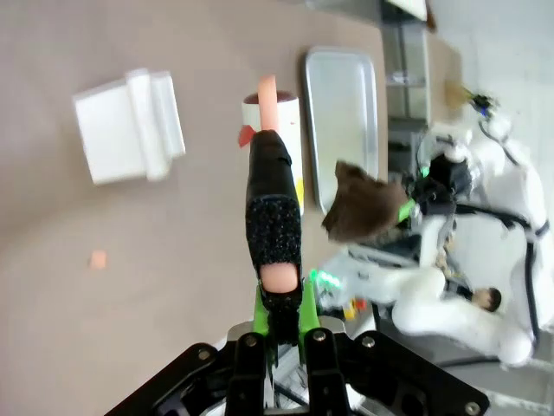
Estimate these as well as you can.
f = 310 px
whether the spot at pixel <73, 124> is farther from the viewer than the spot at pixel <437, 37>
Return a boolean.
False
What distance separates the spot at pixel <294, 67> from the camera in cm?
56.4 centimetres.
Check whether the distance from the camera to the spot at pixel <112, 45> exceeds 60 centimetres. Return a boolean.
False
Give an estimate of the distance between the spot at pixel <291, 295> and the spot at pixel <459, 49>. I need it in cm.
395.5 centimetres.
Range to the spot at pixel <459, 49> in cm?
282.3 centimetres.
